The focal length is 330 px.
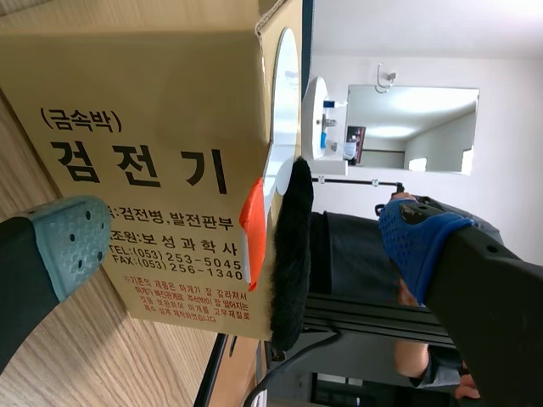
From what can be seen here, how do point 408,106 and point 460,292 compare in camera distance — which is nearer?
point 460,292

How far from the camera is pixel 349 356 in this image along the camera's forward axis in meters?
3.40

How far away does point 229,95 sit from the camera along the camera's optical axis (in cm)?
10.4

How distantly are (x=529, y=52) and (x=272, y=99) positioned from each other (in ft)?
8.70

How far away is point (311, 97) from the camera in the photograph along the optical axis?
6.863 feet

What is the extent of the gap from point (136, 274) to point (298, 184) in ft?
0.33

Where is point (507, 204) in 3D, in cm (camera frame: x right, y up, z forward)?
(155.3, -2.2, 220.6)

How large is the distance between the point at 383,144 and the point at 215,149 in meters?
2.64

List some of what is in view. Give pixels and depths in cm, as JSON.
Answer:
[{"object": "fur cloth", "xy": [292, 254], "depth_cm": 15.0}, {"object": "red handle", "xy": [252, 227], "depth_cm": 9.1}]

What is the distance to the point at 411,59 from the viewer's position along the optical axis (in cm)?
225.4

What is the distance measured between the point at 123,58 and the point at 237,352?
1.638 ft

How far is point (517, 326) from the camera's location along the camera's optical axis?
0.205 ft

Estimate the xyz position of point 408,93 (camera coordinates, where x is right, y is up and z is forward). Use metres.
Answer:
(0.925, 0.758, 2.316)

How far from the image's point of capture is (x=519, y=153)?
2167 mm

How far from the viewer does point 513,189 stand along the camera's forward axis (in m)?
2.19

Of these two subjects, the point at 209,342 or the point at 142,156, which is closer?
the point at 142,156

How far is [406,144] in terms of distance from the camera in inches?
100.07

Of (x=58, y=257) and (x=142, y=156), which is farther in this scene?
(x=142, y=156)
